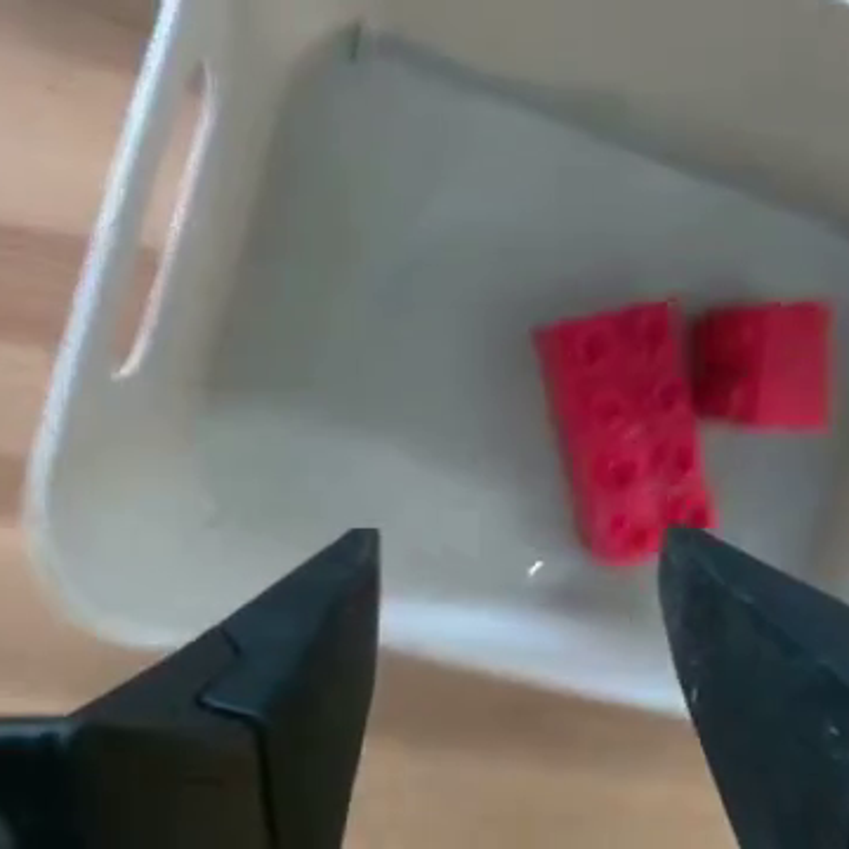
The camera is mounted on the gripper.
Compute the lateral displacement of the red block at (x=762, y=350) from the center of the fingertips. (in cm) 6.5 to the right
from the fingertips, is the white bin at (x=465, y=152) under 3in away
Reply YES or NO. NO
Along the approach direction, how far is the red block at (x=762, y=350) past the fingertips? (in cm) 8.9
